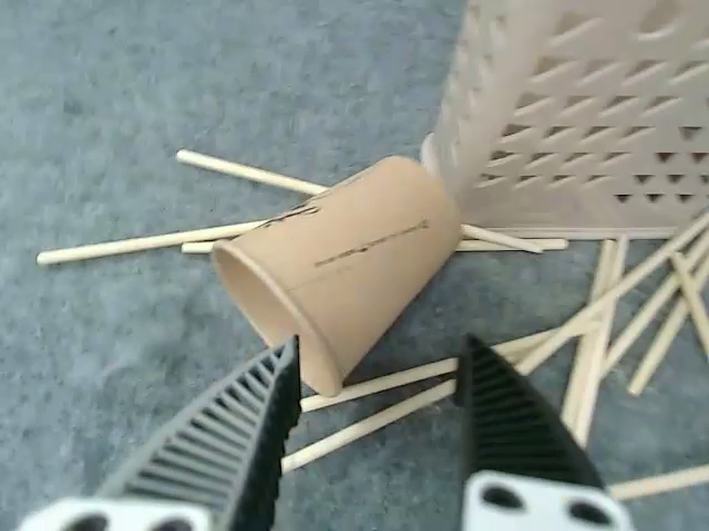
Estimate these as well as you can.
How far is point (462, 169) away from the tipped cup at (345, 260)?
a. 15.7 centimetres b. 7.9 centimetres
b. 7.9 centimetres
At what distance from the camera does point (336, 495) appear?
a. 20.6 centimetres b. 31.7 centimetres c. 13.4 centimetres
a. 20.6 centimetres
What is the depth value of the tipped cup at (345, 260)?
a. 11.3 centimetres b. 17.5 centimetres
b. 17.5 centimetres
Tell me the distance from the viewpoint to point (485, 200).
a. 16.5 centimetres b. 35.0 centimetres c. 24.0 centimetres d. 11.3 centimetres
c. 24.0 centimetres
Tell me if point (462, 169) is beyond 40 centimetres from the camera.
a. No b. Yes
a. No
